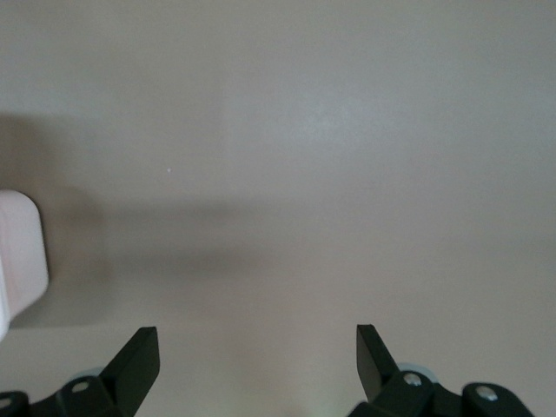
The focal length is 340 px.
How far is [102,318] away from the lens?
0.610 m

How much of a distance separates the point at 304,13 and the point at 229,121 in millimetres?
210

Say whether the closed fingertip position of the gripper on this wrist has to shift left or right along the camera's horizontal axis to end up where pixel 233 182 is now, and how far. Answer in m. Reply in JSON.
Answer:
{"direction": "left", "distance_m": 0.069}

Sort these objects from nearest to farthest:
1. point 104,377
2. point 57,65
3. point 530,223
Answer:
point 104,377 < point 57,65 < point 530,223

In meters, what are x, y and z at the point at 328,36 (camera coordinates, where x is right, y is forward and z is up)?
(0.080, 0.544, 0.283)

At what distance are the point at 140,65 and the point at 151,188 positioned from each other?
20.0cm

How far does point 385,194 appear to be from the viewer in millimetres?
590

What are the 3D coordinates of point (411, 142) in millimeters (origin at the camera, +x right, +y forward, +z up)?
(226, 576, 117)

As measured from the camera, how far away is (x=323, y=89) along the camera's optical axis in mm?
558

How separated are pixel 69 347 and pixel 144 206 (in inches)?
12.09

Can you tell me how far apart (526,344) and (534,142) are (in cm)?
38.6

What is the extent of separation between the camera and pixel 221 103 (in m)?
0.557

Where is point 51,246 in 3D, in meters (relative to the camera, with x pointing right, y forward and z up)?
(-0.401, 0.585, -0.064)

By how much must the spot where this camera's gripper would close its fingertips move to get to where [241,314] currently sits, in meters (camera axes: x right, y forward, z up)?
(-0.059, 0.454, -0.133)

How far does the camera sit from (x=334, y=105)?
0.562 m

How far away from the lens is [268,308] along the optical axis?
2.026 ft

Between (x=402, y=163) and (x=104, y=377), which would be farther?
(x=402, y=163)

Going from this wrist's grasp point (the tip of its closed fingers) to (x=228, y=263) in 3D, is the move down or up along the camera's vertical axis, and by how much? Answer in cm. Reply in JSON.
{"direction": "down", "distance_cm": 3.6}

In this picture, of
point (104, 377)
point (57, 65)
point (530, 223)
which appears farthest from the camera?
point (530, 223)

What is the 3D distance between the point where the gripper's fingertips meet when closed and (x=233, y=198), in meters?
0.432

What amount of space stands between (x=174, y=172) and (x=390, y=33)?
0.427m

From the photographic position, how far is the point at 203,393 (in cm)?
64.1

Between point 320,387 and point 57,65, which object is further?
point 320,387

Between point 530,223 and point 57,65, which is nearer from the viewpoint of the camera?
point 57,65

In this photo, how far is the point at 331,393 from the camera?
2.129ft

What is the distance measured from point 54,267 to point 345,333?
1.775 ft

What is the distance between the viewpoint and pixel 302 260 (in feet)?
1.983
